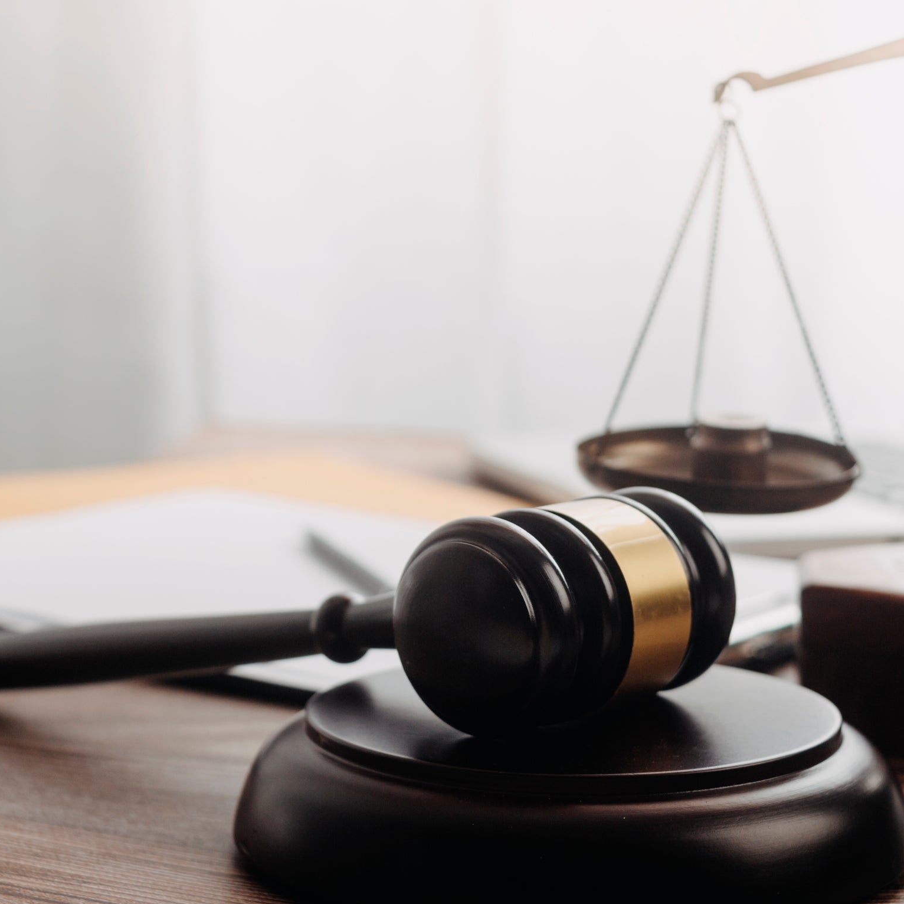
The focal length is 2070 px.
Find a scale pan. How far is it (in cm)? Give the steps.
Location: (679, 475)
Edge pixels: (577, 459), (858, 477)
Size in pixels = √((858 - 577)² + (477 - 459)²) = 282 px
Real size ≈ 5.9 cm
Distance = focal length × real size / size in pixels = 2070 × 5.9 / 282 = 43.3 cm
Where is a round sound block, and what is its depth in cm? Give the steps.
Location: (575, 817)
Edge pixels: (242, 817), (901, 817)
Size in pixels = 901 - 242 = 659 px
Real size ≈ 11.4 cm
Distance = focal length × real size / size in pixels = 2070 × 11.4 / 659 = 35.8 cm
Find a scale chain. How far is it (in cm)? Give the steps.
Location: (785, 280)
Edge pixels: (731, 120), (844, 446)
Size in pixels = √((844 - 731)² + (446 - 120)²) = 345 px
Real size ≈ 7.8 cm
Distance = focal length × real size / size in pixels = 2070 × 7.8 / 345 = 46.8 cm
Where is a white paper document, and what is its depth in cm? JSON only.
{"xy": [164, 570], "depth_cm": 59.6}
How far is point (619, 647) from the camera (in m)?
0.36
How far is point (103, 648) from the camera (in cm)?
45.2
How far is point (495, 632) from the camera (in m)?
0.36
